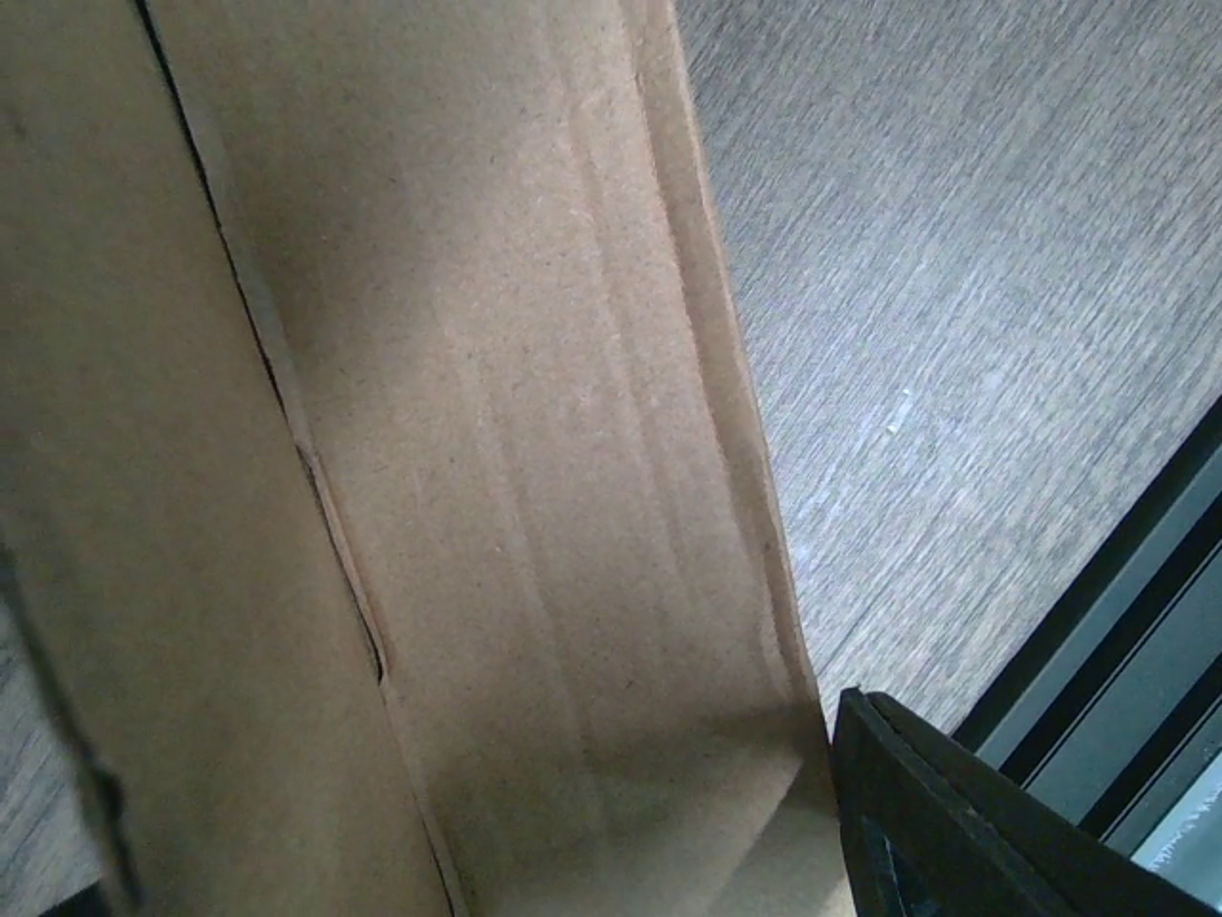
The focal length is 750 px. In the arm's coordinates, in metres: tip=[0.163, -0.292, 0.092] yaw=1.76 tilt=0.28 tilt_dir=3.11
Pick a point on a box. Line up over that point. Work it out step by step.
Box: pixel (392, 530)
Where the gripper would land: (623, 737)
Gap right in the picture ≈ -0.025 m
Gap up in the picture ≈ 0.030 m
Picture right, in the arm's axes = (cos(yaw), sin(yaw)) = (cos(1.76), sin(1.76)) = (-0.188, 0.982)
Picture up, in the arm's axes = (-sin(yaw), cos(yaw)) = (-0.982, -0.188)
Move = gap right * picture right + gap up * picture up = -0.025 * (-0.188, 0.982) + 0.030 * (-0.982, -0.188) = (-0.025, -0.030) m
Target = tip + move = (0.163, -0.292) + (-0.025, -0.030) = (0.138, -0.322) m
Distance to move = sqrt((-0.025)^2 + (-0.030)^2) = 0.039 m
Lined up before moving (within 0.02 m)? 0.039 >= 0.02, so no
